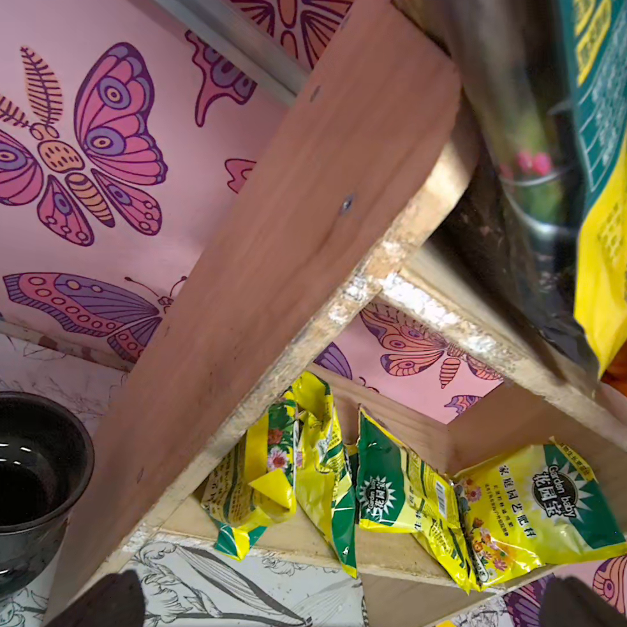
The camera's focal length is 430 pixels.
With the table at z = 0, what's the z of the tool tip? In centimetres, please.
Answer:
~39.3 cm
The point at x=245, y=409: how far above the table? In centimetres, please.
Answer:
~33.4 cm
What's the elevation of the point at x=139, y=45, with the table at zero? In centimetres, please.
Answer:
~32.7 cm
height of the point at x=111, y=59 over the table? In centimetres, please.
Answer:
~30.3 cm
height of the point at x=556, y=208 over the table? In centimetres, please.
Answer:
~47.1 cm
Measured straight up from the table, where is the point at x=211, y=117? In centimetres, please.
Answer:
~31.2 cm
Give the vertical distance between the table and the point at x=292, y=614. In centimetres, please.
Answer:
~0.0 cm
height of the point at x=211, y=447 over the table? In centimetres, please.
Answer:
~30.2 cm
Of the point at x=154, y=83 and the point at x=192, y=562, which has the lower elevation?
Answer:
the point at x=192, y=562
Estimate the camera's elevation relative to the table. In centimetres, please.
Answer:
~47.1 cm
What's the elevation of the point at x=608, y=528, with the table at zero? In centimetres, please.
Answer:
~34.0 cm
